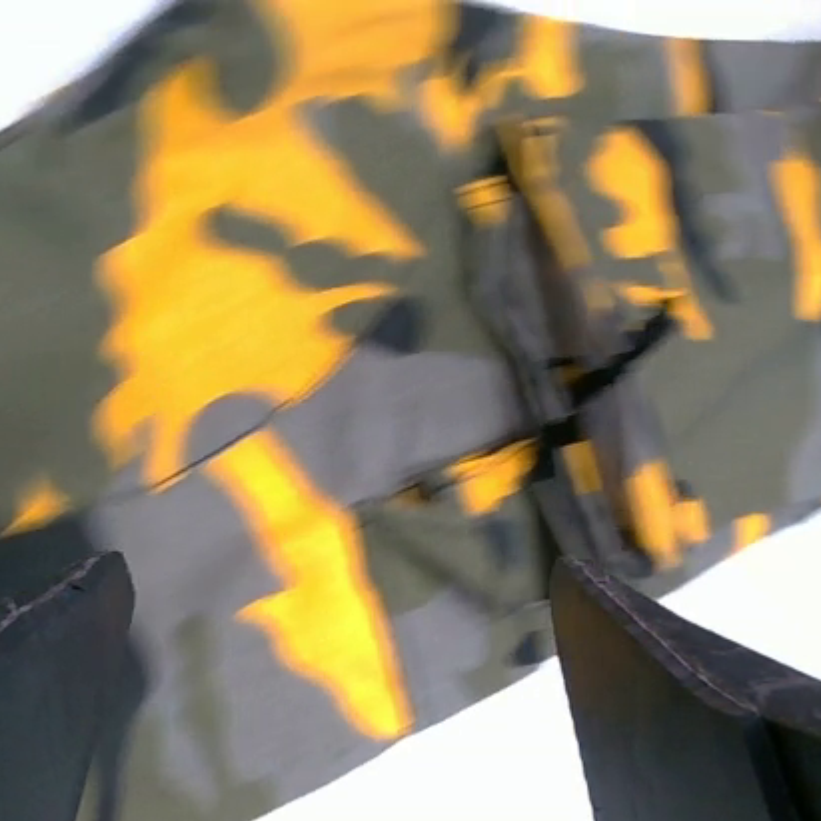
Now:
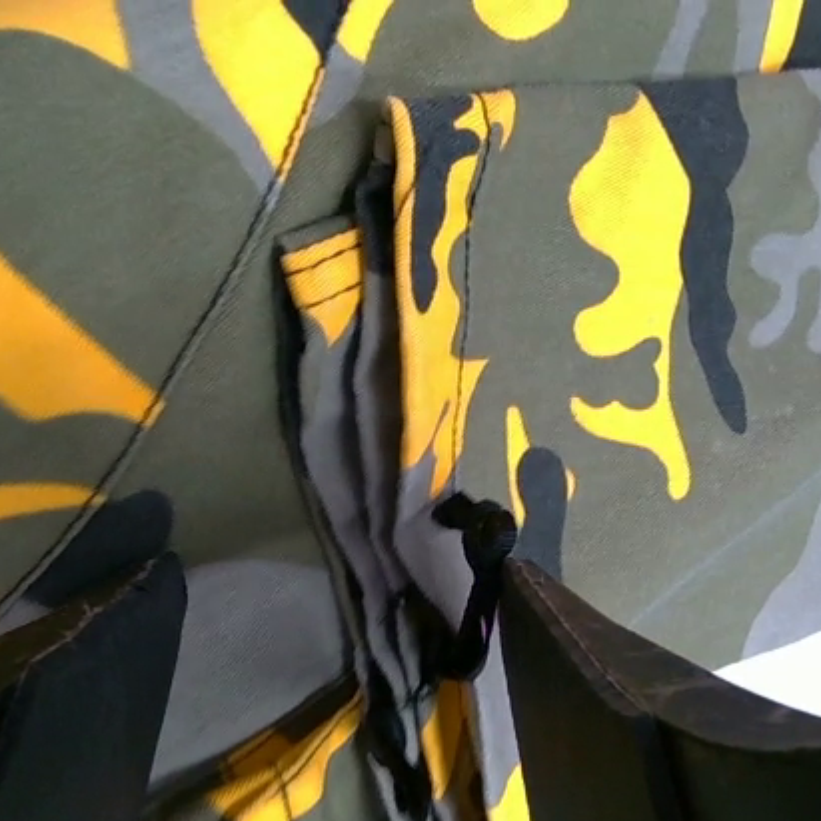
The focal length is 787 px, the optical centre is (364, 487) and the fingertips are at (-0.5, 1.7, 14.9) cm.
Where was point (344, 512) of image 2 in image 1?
[504, 325]
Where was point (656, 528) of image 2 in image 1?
[693, 356]
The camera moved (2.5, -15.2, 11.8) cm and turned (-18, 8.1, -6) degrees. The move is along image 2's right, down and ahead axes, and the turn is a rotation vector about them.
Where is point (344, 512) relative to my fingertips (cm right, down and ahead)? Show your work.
Same point in image 1: (504, 325)
Lens distortion: small
Corrected for the turn = (504, 325) rotated by (18, -8.1, 6) degrees = (432, 57)
Shift in y = 57 − 512 = -455 px
Pixels from centre = 57 − 487 = -430 px
Depth = (focal length × move down − pixels from centre × move ahead) / shift = (787 × (-15.2) − (-430) × 11.8) / (-455) = (-11962.4 − (-5074)) / (-455) = -6888.4 / (-455) = 15.1 cm
Right of the camera = (x − centre x) × depth / focal length = (344 − 364) × 15.1 / 787 = -0.4 cm
Down from the camera = (y − centre y) × depth / focal length = (512 − 487) × 15.1 / 787 = 0.5 cm
From the fingertips = (right, down, depth) − fingertips = (-0.4, 0.5, 15.1) − (-0.5, 1.7, 14.9) = (0.1, -1.2, 0.2) cm
Is that point where the fingertips would close? maybe
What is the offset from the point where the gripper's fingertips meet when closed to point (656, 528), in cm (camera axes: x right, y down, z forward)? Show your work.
Same point in image 1: (693, 356)
Lens distortion: small
Corrected for the turn = (693, 356) rotated by (18, -8.1, 6) degrees = (619, 126)
Shift in y = 126 − 528 = -402 px
Pixels from centre = 126 − 487 = -361 px
Depth = (focal length × move down − pixels from centre × move ahead) / shift = (787 × (-15.2) − (-361) × 11.8) / (-402) = (-11962.4 − (-4259.8)) / (-402) = -7702.6 / (-402) = 19.2 cm
Right of the camera = (x − centre x) × depth / focal length = (656 − 364) × 19.2 / 787 = 7.1 cm
Down from the camera = (y − centre y) × depth / focal length = (528 − 487) × 19.2 / 787 = 1.0 cm
From the fingertips = (right, down, depth) − fingertips = (7.1, 1.0, 19.2) − (-0.5, 1.7, 14.9) = (7.6, -0.7, 4.3) cm
Is that point where the fingertips would close? no
